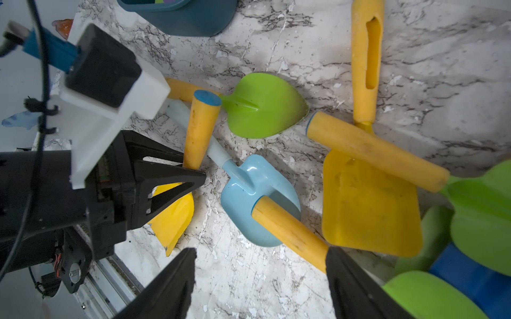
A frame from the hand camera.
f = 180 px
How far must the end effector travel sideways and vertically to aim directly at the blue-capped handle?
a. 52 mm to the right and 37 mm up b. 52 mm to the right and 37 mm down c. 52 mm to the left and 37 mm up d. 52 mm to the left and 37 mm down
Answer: c.
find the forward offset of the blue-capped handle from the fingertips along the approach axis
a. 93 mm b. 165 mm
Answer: a.
